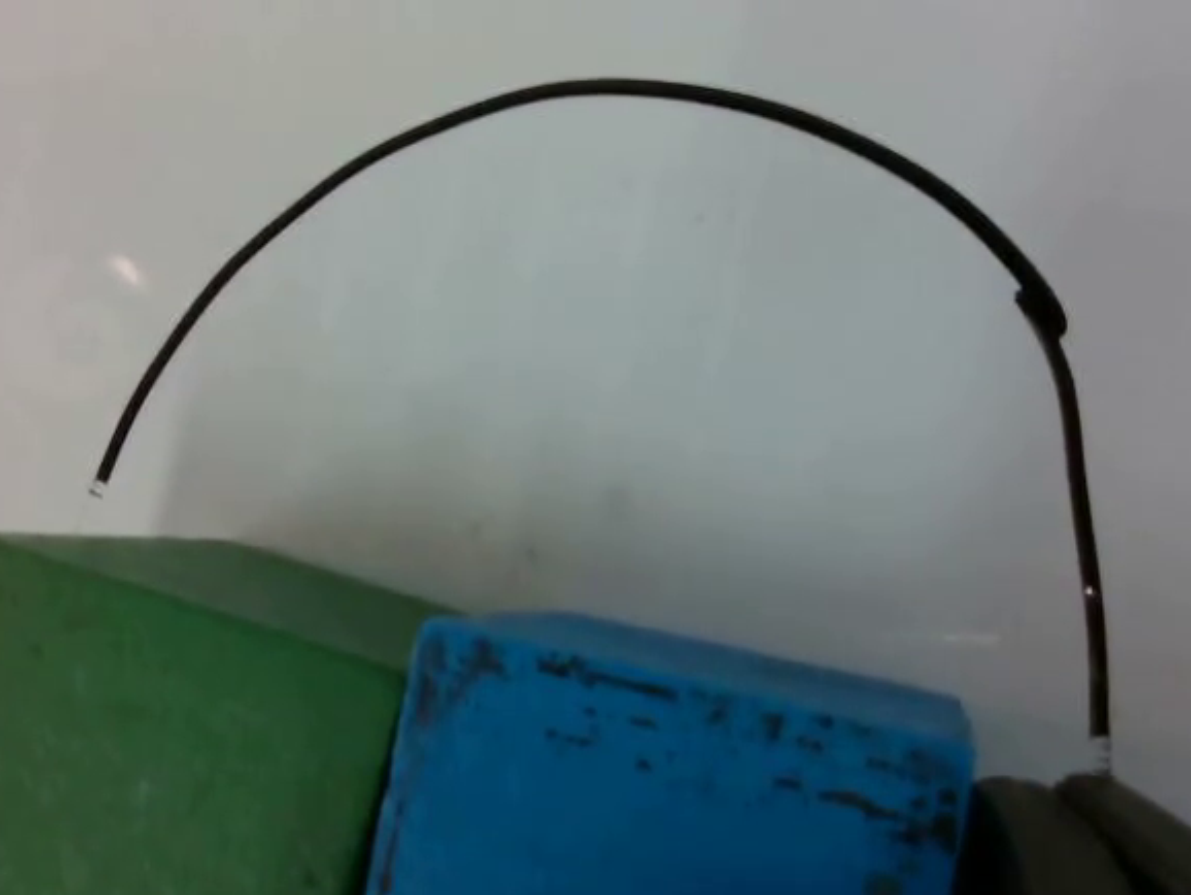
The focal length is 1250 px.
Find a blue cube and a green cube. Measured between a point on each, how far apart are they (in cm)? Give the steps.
Blue cube: at (627, 809), depth ≈ 10.7 cm
Green cube: at (155, 747), depth ≈ 12.2 cm
Offset across the image ≈ 4.5 cm
Depth offset = 12.2 − 10.7 = 1.5 cm
Straight-line distance = √(offset across the image² + depth offset²) = √(4.5² + 1.5²) = 4.7 cm
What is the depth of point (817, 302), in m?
0.158
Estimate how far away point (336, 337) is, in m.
0.175
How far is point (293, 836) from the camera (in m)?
0.118
